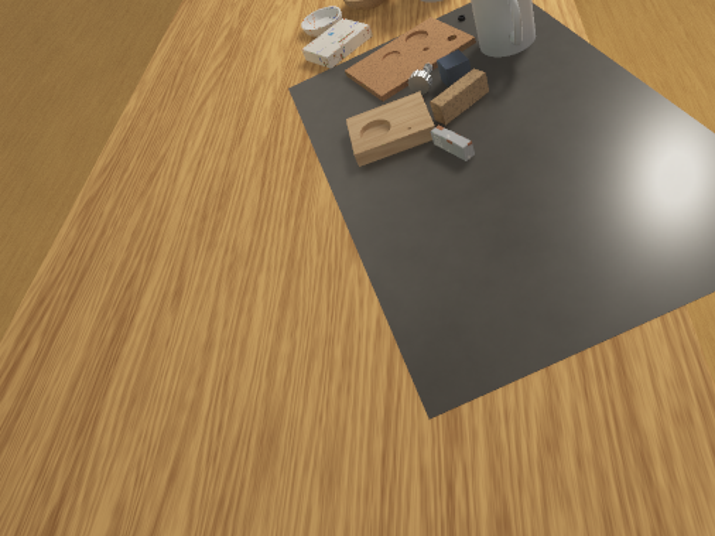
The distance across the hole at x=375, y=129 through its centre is 39 millimetres.
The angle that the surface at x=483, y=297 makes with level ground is 0 degrees.
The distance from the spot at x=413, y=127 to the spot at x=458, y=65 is 106 millimetres.
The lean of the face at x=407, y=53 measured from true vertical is 89 degrees.
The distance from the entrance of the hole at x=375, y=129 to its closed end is 8 millimetres.
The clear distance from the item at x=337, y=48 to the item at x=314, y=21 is 18 millimetres.
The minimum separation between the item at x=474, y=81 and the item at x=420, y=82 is 44 millimetres.
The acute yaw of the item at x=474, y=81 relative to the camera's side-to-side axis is 37 degrees.
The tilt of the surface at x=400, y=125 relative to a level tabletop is 0 degrees.
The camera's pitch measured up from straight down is 45 degrees.
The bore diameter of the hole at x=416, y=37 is 33 millimetres.
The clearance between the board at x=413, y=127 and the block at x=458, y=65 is 37 millimetres.
